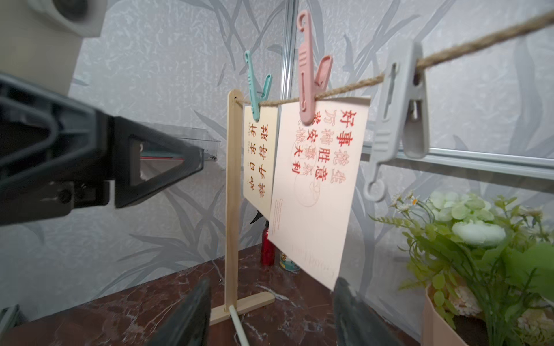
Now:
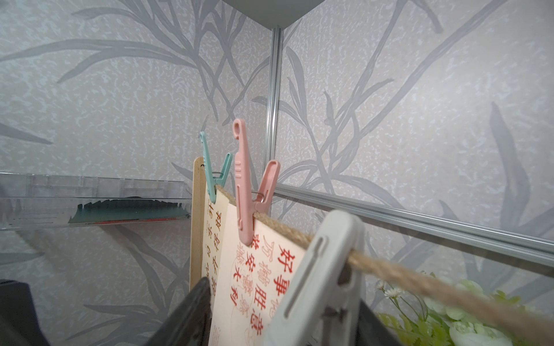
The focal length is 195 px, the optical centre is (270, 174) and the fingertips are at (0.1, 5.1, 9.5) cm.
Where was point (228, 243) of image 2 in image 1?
[284, 136]
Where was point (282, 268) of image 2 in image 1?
[344, 126]
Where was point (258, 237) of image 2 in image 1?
[320, 113]
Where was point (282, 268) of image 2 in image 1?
[344, 125]
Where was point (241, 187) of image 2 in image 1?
[306, 73]
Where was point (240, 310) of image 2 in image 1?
[304, 173]
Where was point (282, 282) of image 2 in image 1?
[344, 135]
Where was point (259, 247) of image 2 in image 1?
[321, 120]
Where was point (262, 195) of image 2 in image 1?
[318, 84]
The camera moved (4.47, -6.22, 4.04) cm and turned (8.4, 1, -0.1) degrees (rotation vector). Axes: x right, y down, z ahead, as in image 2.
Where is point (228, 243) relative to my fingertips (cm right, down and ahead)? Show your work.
In image 1: (284, 136)
Lens distortion: small, but non-square pixels can throw off triangulation
Estimated depth ≈ 16.9 cm
Right of the camera ≈ -3.7 cm
Down from the camera ≈ 5.6 cm
Offset = (right, down, depth) − fingertips = (-3.7, 5.6, 16.9) − (0.1, 5.1, 9.5) = (-3.8, 0.5, 7.4) cm
Between the fingers? no
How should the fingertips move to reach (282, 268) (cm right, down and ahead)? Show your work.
In image 1: (344, 126)
Lens distortion: small, but non-square pixels can throw off triangulation
Estimated depth ≈ 10.9 cm
Right of the camera ≈ 0.7 cm
Down from the camera ≈ 5.0 cm
Offset = (right, down, depth) − fingertips = (0.7, 5.0, 10.9) − (0.1, 5.1, 9.5) = (0.6, -0.1, 1.4) cm
Between the fingers? maybe
